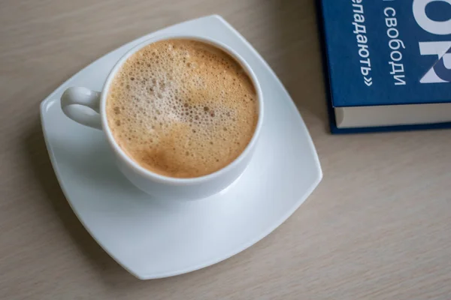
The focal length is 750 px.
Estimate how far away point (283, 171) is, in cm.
46.2
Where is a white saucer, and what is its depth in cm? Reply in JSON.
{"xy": [194, 220], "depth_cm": 44.5}
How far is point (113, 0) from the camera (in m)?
0.510
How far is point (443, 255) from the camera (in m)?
0.458
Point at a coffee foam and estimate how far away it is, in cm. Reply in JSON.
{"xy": [182, 109], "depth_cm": 41.9}
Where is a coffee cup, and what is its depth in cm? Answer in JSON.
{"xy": [172, 177], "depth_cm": 40.2}
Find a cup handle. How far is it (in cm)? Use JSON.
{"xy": [77, 103], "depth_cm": 41.2}
